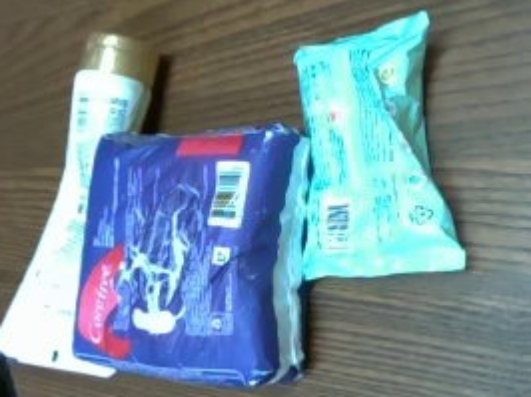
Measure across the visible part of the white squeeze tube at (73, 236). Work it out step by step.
Physical size ~ 21.0 cm
Edges: (50, 368), (109, 34)
Size in pixels = sqrt((109 - 50)**2 + (368 - 34)**2) = 339 px
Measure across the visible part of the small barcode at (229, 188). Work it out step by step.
Physical size ~ 3.2 cm
Edges: (224, 227), (234, 162)
Size in pixels = sqrt((234 - 224)**2 + (227 - 162)**2) = 66 px
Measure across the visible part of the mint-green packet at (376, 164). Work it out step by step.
Physical size ~ 12.1 cm
Edges: (367, 34), (385, 273)
Size in pixels = sqrt((385 - 367)**2 + (273 - 34)**2) = 240 px
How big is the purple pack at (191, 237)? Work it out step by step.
Physical size ~ 12.1 cm
Edges: (187, 380), (195, 137)
Size in pixels = sqrt((195 - 187)**2 + (380 - 137)**2) = 243 px
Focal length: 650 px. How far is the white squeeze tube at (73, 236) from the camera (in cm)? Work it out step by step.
Distance from the camera = focal length * physical size / size in pixels = 650 * 21.0 / 339 = 40.3 cm
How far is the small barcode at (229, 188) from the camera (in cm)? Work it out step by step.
Distance from the camera = focal length * physical size / size in pixels = 650 * 3.2 / 66 = 31.5 cm
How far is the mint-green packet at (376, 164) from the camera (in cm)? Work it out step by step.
Distance from the camera = focal length * physical size / size in pixels = 650 * 12.1 / 240 = 32.8 cm
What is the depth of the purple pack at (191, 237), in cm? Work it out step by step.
Distance from the camera = focal length * physical size / size in pixels = 650 * 12.1 / 243 = 32.4 cm
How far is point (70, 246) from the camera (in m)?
0.389
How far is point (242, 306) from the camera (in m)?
0.309
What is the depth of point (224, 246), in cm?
31.4
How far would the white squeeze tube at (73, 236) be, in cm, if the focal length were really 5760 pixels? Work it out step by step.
Distance from the camera = focal length * physical size / size in pixels = 5760 * 21.0 / 339 = 356.8 cm
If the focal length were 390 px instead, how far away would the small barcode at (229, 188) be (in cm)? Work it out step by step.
Distance from the camera = focal length * physical size / size in pixels = 390 * 3.2 / 66 = 18.9 cm
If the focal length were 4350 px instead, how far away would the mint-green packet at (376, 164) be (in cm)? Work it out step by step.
Distance from the camera = focal length * physical size / size in pixels = 4350 * 12.1 / 240 = 219.3 cm
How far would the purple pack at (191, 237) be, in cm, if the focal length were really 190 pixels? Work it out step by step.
Distance from the camera = focal length * physical size / size in pixels = 190 * 12.1 / 243 = 9.5 cm
